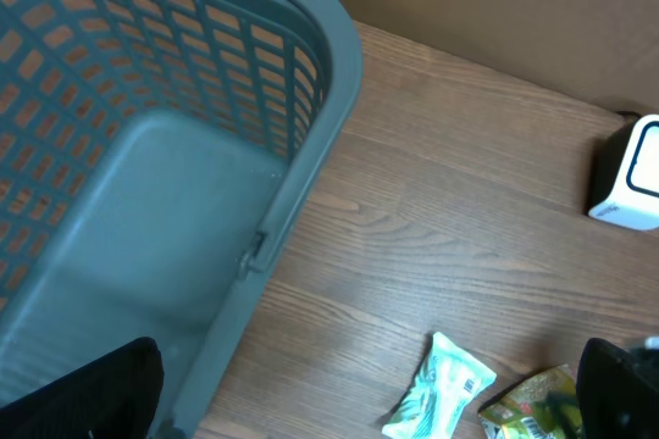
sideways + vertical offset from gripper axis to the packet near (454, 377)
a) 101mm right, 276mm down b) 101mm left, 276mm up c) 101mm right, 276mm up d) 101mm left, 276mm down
a)
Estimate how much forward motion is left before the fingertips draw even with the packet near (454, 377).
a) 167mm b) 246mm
b)
